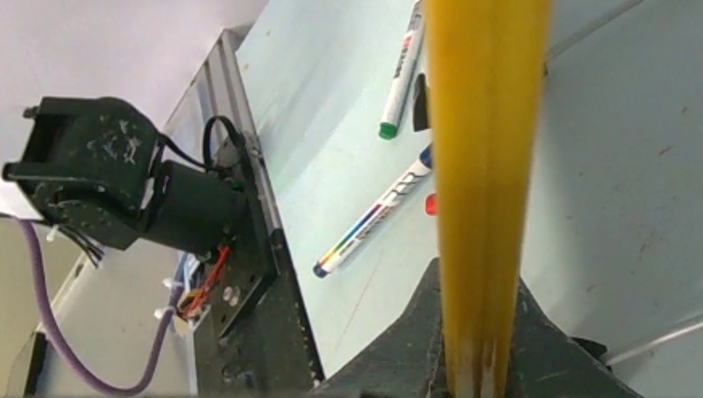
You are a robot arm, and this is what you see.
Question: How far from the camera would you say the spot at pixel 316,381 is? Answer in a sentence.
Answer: The spot at pixel 316,381 has a depth from the camera of 16.1 in.

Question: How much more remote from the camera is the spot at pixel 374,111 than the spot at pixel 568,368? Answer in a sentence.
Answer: Seen from the camera, the spot at pixel 374,111 lies further off than the spot at pixel 568,368 by about 15.0 in.

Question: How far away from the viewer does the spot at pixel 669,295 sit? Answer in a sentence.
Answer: In this image, the depth of the spot at pixel 669,295 is roughly 9.2 in.

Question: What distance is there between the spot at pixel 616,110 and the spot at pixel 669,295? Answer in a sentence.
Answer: Measured in 3D, the distance from the spot at pixel 616,110 to the spot at pixel 669,295 is 3.5 in.

